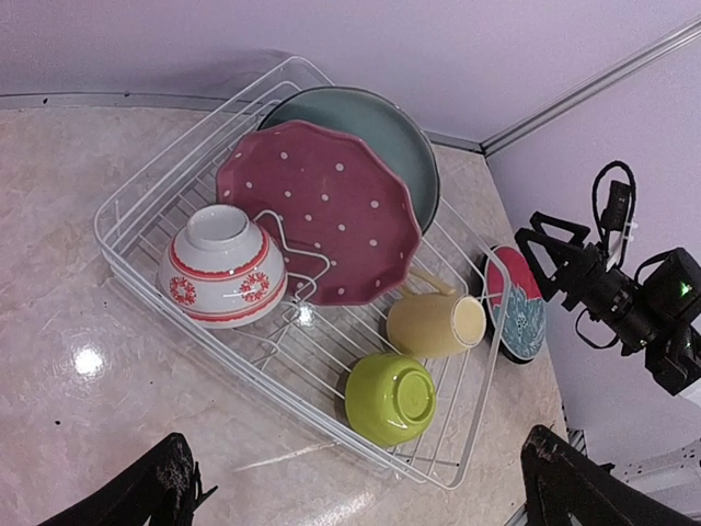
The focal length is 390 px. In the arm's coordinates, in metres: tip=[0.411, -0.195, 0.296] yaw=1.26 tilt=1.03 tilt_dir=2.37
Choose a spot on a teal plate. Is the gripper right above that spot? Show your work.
Teal plate: pixel (356, 112)
Spot straight below the gripper: (169, 426)
Offset right in the picture ~ 0.084 m
Offset up in the picture ~ 0.258 m
Picture right, in the arm's axes = (cos(yaw), sin(yaw)) = (cos(1.26), sin(1.26)) = (0.306, 0.952)
Picture up, in the arm's axes = (-sin(yaw), cos(yaw)) = (-0.952, 0.306)
Move = offset right * picture right + offset up * picture up = 0.084 * (0.306, 0.952) + 0.258 * (-0.952, 0.306) = (-0.220, 0.159) m
Goal = tip + move = (0.411, -0.195) + (-0.220, 0.159) = (0.191, -0.036) m
Length of the move = sqrt((-0.220)**2 + 0.159**2) = 0.271 m
Lined up (within 0.02 m)? 0.271 >= 0.02, so no
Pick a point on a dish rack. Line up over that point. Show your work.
Dish rack: pixel (298, 353)
Spot straight below the gripper: (169, 426)
Offset right in the picture ~ 0.134 m
Offset up in the picture ~ 0.087 m
Picture right, in the arm's axes = (cos(yaw), sin(yaw)) = (cos(1.26), sin(1.26)) = (0.306, 0.952)
Picture up, in the arm's axes = (-sin(yaw), cos(yaw)) = (-0.952, 0.306)
Move = offset right * picture right + offset up * picture up = 0.134 * (0.306, 0.952) + 0.087 * (-0.952, 0.306) = (-0.042, 0.154) m
Goal = tip + move = (0.411, -0.195) + (-0.042, 0.154) = (0.369, -0.041) m
Length of the move = sqrt((-0.042)**2 + 0.154**2) = 0.160 m
Already lined up (within 0.02 m)? 0.160 >= 0.02, so no
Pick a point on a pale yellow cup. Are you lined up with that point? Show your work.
Pale yellow cup: pixel (439, 323)
Spot straight below the gripper: (169, 426)
Offset right in the picture ~ 0.248 m
Offset up in the picture ~ 0.112 m
Picture right, in the arm's axes = (cos(yaw), sin(yaw)) = (cos(1.26), sin(1.26)) = (0.306, 0.952)
Picture up, in the arm's axes = (-sin(yaw), cos(yaw)) = (-0.952, 0.306)
Move = offset right * picture right + offset up * picture up = 0.248 * (0.306, 0.952) + 0.112 * (-0.952, 0.306) = (-0.031, 0.270) m
Goal = tip + move = (0.411, -0.195) + (-0.031, 0.270) = (0.380, 0.075) m
Length of the move = sqrt((-0.031)**2 + 0.270**2) = 0.272 m
Lined up (within 0.02 m)? 0.272 >= 0.02, so no
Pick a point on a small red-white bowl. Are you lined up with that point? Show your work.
Small red-white bowl: pixel (222, 273)
Spot straight below the gripper: (169, 426)
Offset right in the picture ~ 0.010 m
Offset up in the picture ~ 0.113 m
Picture right, in the arm's axes = (cos(yaw), sin(yaw)) = (cos(1.26), sin(1.26)) = (0.306, 0.952)
Picture up, in the arm's axes = (-sin(yaw), cos(yaw)) = (-0.952, 0.306)
Move = offset right * picture right + offset up * picture up = 0.010 * (0.306, 0.952) + 0.113 * (-0.952, 0.306) = (-0.105, 0.044) m
Goal = tip + move = (0.411, -0.195) + (-0.105, 0.044) = (0.306, -0.151) m
Length of the move = sqrt((-0.105)**2 + 0.044**2) = 0.114 m
Lined up (within 0.02 m)? 0.114 >= 0.02, so no
